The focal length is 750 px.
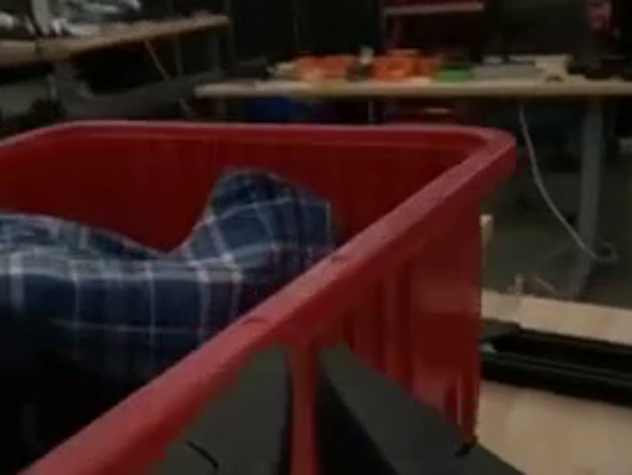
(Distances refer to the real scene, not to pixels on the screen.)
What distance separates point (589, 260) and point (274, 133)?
258.9 centimetres

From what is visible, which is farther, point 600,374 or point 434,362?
point 600,374

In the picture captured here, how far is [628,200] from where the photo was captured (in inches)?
142.21

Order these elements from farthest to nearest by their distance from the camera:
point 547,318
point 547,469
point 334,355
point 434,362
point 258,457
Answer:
point 547,318, point 547,469, point 434,362, point 334,355, point 258,457

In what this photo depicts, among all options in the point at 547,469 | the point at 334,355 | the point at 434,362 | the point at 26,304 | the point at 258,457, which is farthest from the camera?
the point at 547,469

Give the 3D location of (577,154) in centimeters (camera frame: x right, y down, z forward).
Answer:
(109.2, -35.0, 328.6)

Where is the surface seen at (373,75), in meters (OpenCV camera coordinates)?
(0.214, -0.623, 2.938)

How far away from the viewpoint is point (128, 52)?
12.075 ft

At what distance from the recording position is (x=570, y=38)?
10.482 ft

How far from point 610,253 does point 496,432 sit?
2.644 meters

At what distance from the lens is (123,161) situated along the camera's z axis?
26.87 inches

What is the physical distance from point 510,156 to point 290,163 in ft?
0.584

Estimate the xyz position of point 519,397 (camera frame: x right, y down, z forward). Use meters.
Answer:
(0.173, 0.138, 0.660)

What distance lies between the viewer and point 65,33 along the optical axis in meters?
3.629

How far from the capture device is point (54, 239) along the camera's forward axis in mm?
363

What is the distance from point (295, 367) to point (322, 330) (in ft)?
0.086

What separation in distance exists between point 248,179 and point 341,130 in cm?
17.5

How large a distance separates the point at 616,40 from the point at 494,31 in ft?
2.598

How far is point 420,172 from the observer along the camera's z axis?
544 mm

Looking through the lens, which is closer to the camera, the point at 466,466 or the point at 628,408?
the point at 466,466

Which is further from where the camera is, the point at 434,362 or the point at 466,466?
the point at 434,362

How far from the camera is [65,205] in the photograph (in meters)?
0.688

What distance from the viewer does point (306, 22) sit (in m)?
4.419
